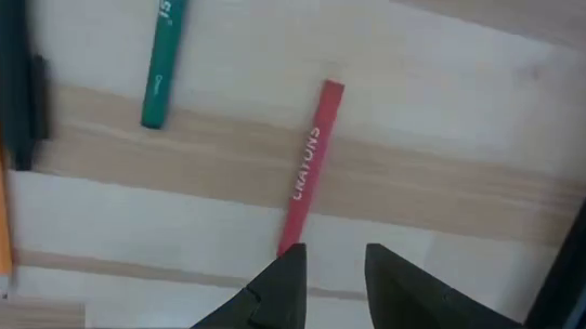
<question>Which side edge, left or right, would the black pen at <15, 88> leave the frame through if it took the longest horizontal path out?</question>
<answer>right</answer>
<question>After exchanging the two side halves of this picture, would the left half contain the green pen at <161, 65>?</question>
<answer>no</answer>
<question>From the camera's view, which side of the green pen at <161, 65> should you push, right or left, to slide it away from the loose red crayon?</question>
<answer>right</answer>
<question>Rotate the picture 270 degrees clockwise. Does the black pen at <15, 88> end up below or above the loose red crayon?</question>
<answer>below</answer>
